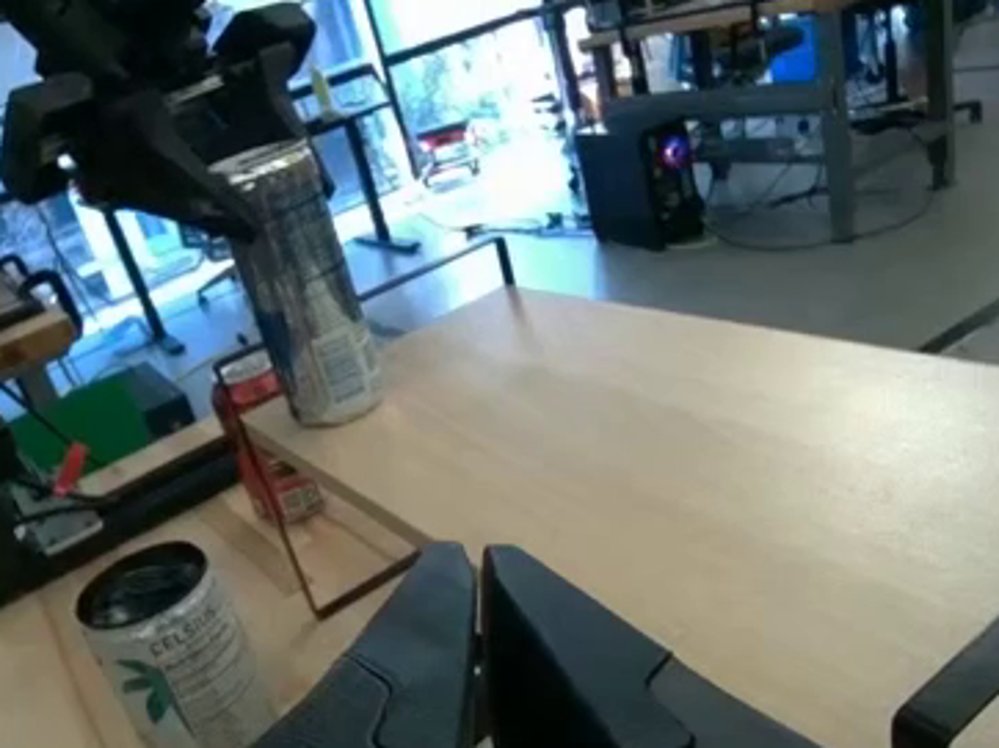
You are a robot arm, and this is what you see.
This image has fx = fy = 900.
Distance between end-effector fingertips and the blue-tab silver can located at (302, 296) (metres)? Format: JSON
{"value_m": 0.331}
